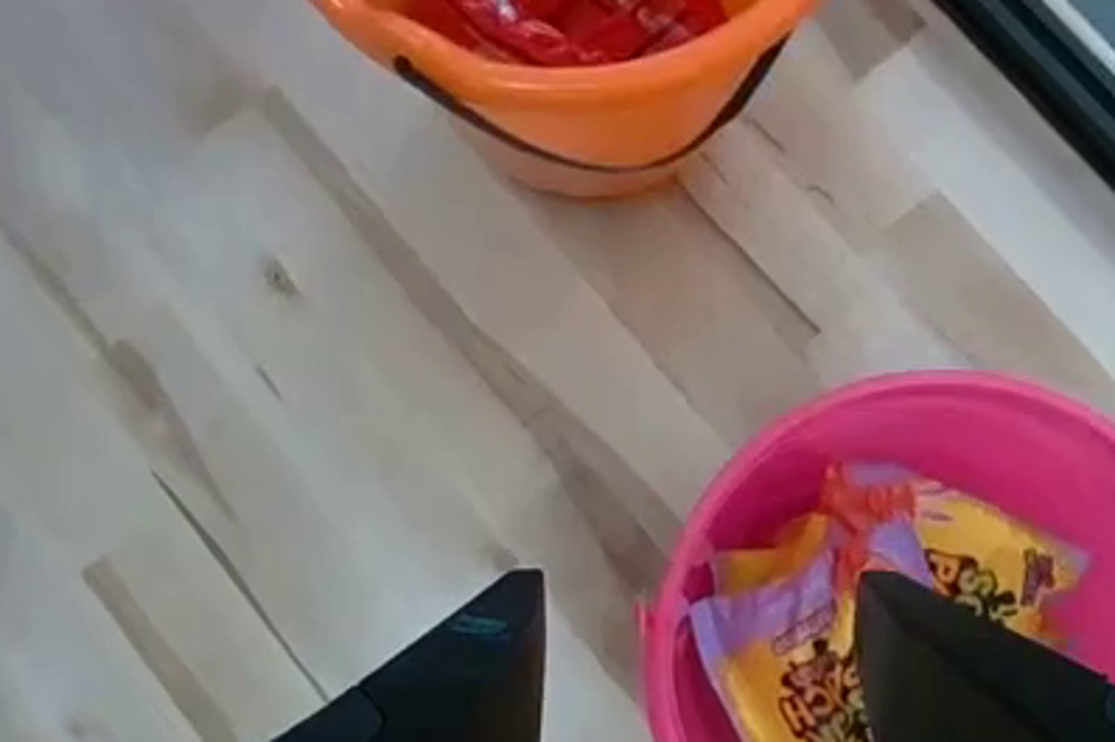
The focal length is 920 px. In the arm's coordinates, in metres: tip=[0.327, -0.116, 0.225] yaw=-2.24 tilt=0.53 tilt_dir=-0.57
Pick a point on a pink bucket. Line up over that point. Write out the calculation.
Pink bucket: pixel (981, 429)
Spot straight below the gripper: (705, 621)
Gap right in the picture ≈ 0.075 m
Gap up in the picture ≈ 0.052 m
Picture right, in the arm's axes = (cos(yaw), sin(yaw)) = (cos(-2.24), sin(-2.24)) = (-0.620, -0.784)
Picture up, in the arm's axes = (-sin(yaw), cos(yaw)) = (0.784, -0.620)
Move = gap right · picture right + gap up · picture up = 0.075 · (-0.620, -0.784) + 0.052 · (0.784, -0.620) = (-0.006, -0.091) m
New position = tip + move = (0.327, -0.116) + (-0.006, -0.091) = (0.321, -0.207) m
Length of the move = √((-0.006)² + (-0.091)²) = 0.091 m
Already lined up (within 0.02 m)? 0.091 ≥ 0.02, so no
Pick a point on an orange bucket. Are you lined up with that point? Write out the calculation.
Orange bucket: pixel (589, 133)
Spot straight below the gripper: (705, 621)
Gap right in the picture ≈ -0.029 m
Gap up in the picture ≈ 0.126 m
Picture right, in the arm's axes = (cos(yaw), sin(yaw)) = (cos(-2.24), sin(-2.24)) = (-0.620, -0.784)
Picture up, in the arm's axes = (-sin(yaw), cos(yaw)) = (0.784, -0.620)
Move = gap right · picture right + gap up · picture up = -0.029 · (-0.620, -0.784) + 0.126 · (0.784, -0.620) = (0.117, -0.055) m
New position = tip + move = (0.327, -0.116) + (0.117, -0.055) = (0.444, -0.171) m
Length of the move = √(0.117² + (-0.055)²) = 0.129 m
Lined up (within 0.02 m)? 0.129 ≥ 0.02, so no
